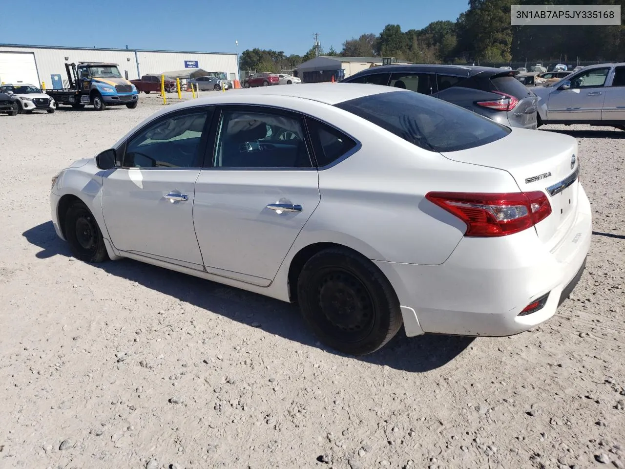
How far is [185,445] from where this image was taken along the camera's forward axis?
2.53 metres

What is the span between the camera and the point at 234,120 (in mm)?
3650

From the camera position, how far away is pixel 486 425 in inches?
100

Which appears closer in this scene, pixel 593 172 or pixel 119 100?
pixel 593 172

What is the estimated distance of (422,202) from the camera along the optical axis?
105 inches

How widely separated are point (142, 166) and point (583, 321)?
11.6 feet

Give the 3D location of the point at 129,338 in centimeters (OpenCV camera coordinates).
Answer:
(-130, 74, 358)

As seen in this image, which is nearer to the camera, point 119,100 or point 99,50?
point 119,100

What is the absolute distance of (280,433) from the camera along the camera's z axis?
2.59 meters

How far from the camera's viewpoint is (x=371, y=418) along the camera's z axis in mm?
2650

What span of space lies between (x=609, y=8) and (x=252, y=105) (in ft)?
233

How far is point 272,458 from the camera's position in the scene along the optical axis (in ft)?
7.93

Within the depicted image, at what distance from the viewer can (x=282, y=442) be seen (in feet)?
8.27

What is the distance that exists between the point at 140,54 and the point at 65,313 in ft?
236

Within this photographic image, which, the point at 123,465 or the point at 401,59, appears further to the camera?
the point at 401,59

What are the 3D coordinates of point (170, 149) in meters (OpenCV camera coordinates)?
(-1.16, -0.69, 4.11)

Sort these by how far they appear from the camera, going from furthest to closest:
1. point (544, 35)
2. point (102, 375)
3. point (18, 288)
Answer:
point (544, 35), point (18, 288), point (102, 375)

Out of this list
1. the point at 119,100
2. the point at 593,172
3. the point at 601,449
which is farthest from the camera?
the point at 119,100

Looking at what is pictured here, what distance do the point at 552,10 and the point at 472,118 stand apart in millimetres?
74899

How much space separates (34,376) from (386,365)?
2205 mm

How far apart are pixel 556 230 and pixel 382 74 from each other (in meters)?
7.18

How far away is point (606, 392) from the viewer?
2.72 m

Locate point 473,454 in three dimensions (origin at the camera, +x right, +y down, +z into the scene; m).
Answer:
(0.76, 1.03, 2.37)
